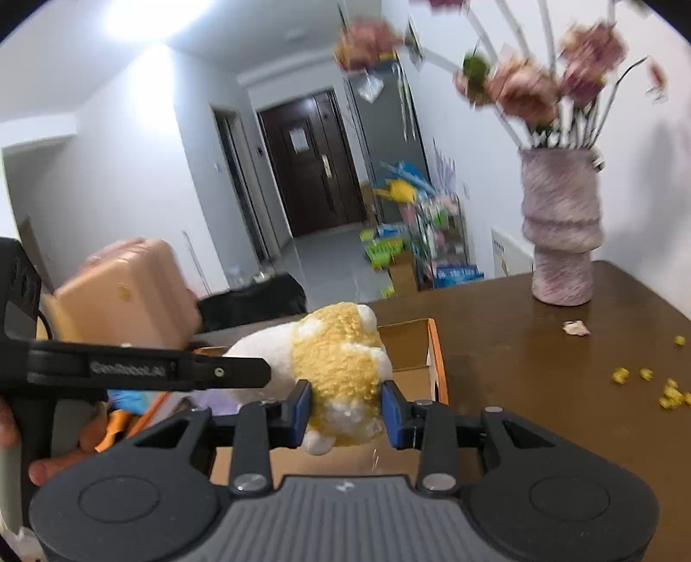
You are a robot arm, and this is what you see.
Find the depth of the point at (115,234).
That's 8.4ft.
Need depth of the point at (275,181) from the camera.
Depth: 14.5ft.
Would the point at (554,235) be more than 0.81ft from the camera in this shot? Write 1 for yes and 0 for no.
1
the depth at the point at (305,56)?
Estimated at 10.8ft.
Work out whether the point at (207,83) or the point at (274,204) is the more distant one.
The point at (274,204) lies farther out.
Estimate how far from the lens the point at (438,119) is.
That's 5.7ft.
